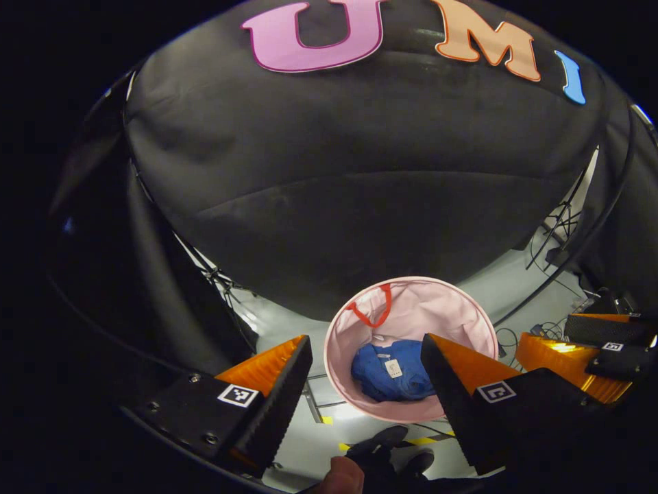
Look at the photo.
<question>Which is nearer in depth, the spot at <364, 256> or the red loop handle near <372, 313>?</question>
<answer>the red loop handle near <372, 313></answer>
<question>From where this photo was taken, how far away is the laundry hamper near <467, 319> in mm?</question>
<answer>409 millimeters</answer>
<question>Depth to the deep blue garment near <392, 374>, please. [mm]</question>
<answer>568 millimeters</answer>
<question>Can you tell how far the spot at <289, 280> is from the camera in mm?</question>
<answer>679 millimeters</answer>
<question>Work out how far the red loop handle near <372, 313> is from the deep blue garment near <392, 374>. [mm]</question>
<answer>300 millimeters</answer>
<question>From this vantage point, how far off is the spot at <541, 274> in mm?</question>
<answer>748 millimeters</answer>
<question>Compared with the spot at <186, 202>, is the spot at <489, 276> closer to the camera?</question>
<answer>no</answer>
